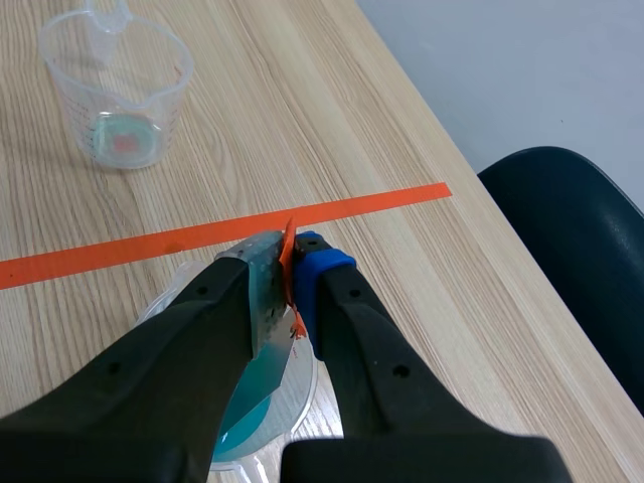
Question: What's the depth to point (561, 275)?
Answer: 47.7 cm

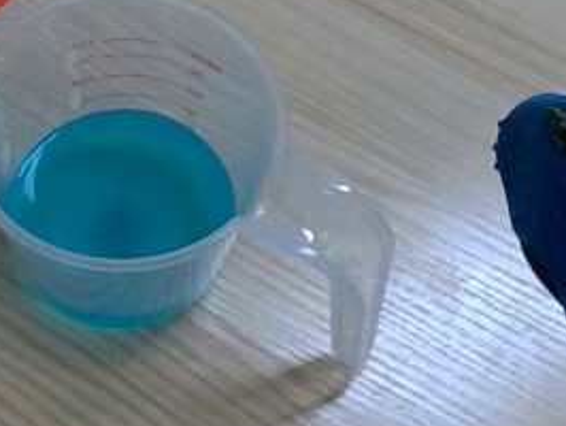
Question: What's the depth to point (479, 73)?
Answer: 37.7 cm

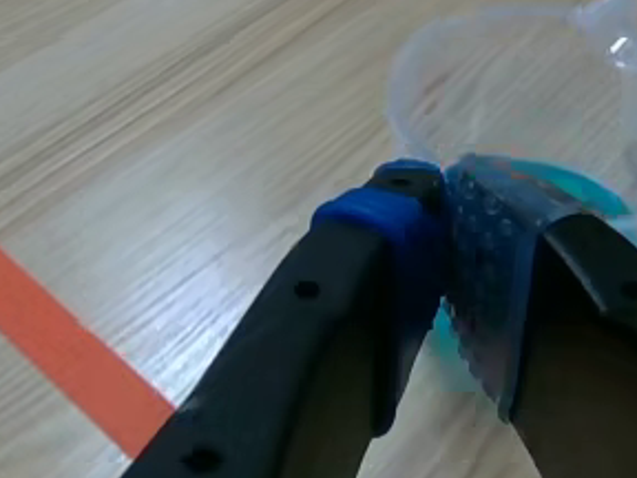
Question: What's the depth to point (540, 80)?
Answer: 27.9 cm

